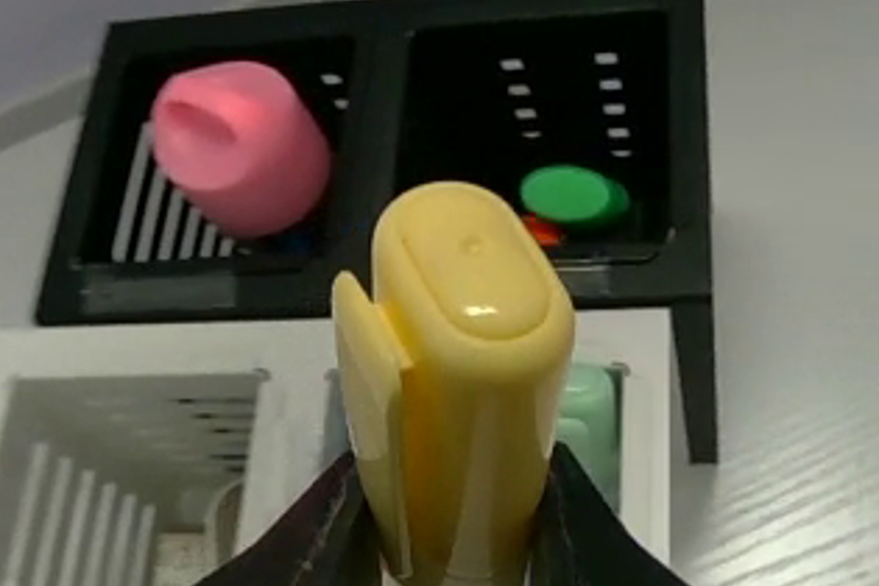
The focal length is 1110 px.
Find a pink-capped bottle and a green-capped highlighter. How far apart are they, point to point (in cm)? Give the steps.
Pink-capped bottle: at (241, 135), depth ≈ 29.6 cm
Green-capped highlighter: at (567, 193), depth ≈ 30.4 cm
Offset in the image plane ≈ 8.9 cm
Depth offset = 30.4 − 29.6 = 0.8 cm
Distance = √(offset in the image plane² + depth offset²) = √(8.9² + 0.8²) = 8.9 cm
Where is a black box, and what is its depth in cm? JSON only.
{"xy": [701, 297], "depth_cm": 27.5}
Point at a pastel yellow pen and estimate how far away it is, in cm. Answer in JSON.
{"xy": [459, 352], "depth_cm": 10.0}
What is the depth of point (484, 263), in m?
0.104
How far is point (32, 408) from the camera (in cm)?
30.5
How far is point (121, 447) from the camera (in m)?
0.328
